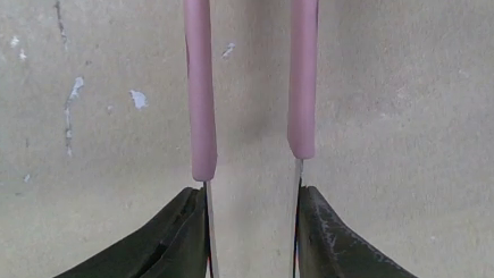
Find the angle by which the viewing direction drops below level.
68°
